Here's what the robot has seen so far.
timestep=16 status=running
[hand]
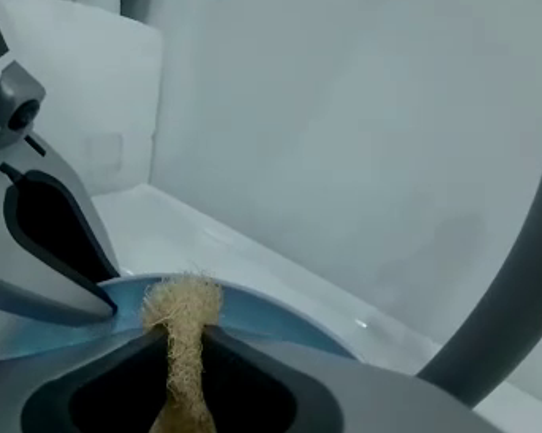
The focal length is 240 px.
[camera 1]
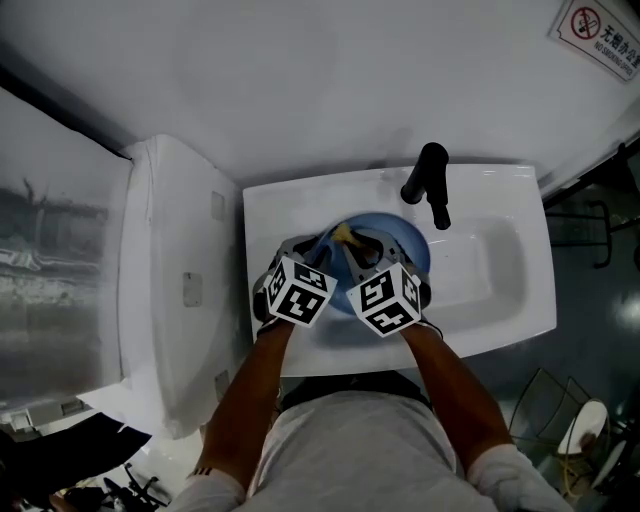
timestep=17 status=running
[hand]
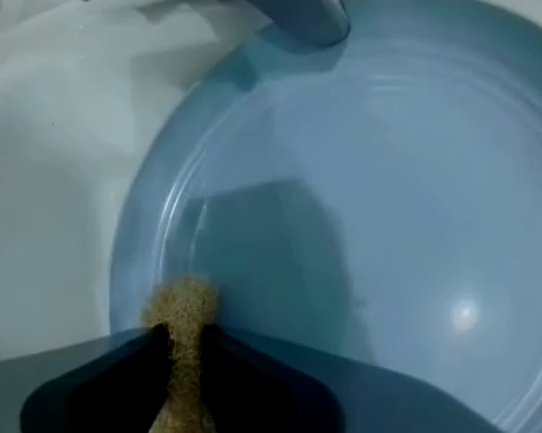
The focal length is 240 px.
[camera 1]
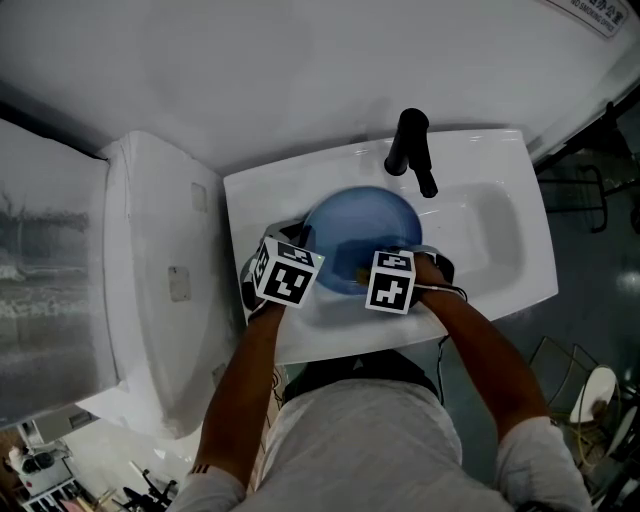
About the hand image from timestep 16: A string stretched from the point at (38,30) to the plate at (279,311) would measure 341 mm.
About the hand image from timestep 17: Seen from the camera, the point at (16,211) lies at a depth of 84 mm.
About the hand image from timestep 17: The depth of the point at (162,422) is 91 mm.
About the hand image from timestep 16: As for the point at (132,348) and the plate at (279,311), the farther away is the plate at (279,311).
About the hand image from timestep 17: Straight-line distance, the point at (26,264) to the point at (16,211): 32 mm.
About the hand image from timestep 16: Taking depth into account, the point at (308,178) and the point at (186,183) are 164 mm apart.
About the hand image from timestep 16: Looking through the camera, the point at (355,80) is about 214 mm away.
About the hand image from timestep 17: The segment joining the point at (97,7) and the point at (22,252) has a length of 181 mm.
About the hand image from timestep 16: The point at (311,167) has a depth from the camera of 248 mm.
